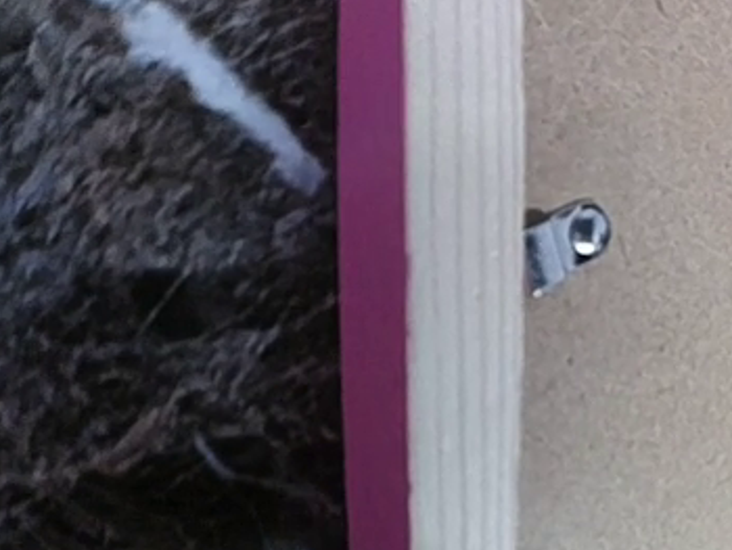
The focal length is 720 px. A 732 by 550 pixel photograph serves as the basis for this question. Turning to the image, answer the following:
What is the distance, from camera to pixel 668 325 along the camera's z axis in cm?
9.9

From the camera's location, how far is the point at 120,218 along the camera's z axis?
79 millimetres

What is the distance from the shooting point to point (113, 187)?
0.256 ft

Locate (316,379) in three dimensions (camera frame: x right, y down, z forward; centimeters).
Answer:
(-0.6, 1.3, 8.9)

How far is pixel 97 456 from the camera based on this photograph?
79 mm

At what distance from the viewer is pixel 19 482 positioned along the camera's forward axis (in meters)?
0.075

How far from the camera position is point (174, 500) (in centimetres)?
8.3

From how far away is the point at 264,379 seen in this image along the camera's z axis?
0.086 meters

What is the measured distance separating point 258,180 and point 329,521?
0.147ft

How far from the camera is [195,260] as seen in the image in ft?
0.270

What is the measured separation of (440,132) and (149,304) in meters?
0.038

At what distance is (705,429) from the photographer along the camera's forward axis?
0.103 metres

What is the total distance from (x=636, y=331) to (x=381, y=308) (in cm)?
4.3

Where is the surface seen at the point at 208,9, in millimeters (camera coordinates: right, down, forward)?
(-19, -32, 80)

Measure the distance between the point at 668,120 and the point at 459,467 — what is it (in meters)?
0.060

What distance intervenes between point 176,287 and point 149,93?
2.3 cm

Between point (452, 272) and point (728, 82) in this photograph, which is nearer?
point (452, 272)

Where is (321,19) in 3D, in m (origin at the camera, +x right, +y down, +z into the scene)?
(-0.006, -0.032, 0.086)

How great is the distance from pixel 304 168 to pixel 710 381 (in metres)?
0.070

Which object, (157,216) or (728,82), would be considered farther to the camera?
(728,82)

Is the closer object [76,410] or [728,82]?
[76,410]
